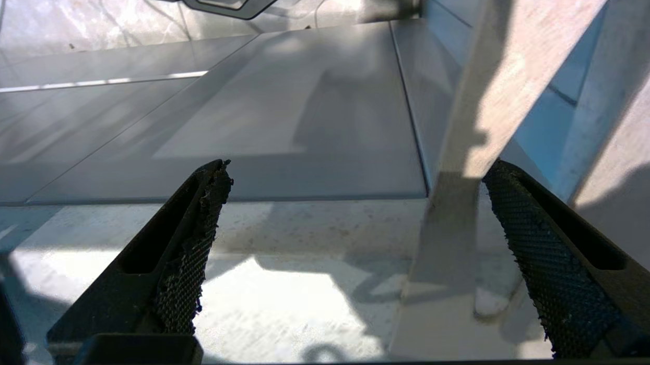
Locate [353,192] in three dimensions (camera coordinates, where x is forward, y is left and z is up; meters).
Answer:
(0.224, -0.018, -0.007)

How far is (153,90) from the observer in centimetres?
47.9

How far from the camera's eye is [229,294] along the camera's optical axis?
178 millimetres

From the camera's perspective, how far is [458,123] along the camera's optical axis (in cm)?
10.7

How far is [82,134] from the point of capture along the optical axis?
36.0 cm

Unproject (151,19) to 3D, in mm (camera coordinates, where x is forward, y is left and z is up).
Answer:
(845, 441, 415)

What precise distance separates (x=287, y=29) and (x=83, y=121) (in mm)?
527

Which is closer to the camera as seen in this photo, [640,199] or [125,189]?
[640,199]

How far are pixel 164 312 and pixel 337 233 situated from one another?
100mm

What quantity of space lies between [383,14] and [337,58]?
1.056 ft

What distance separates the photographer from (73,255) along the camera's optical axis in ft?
0.566

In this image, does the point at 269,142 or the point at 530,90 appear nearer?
the point at 530,90

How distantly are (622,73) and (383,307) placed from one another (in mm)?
131

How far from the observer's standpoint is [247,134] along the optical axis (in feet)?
1.038

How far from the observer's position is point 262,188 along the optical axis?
0.238 meters

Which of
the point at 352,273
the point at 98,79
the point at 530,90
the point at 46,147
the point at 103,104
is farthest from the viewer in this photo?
the point at 98,79

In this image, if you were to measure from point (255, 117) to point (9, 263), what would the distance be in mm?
227

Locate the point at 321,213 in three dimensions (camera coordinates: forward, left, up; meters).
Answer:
(0.175, 0.002, -0.016)

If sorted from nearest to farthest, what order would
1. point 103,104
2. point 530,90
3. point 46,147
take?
point 530,90 → point 46,147 → point 103,104

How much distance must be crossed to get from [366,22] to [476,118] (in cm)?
74.9

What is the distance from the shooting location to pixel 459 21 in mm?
392

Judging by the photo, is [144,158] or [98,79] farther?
[98,79]

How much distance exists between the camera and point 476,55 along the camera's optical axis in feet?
0.313
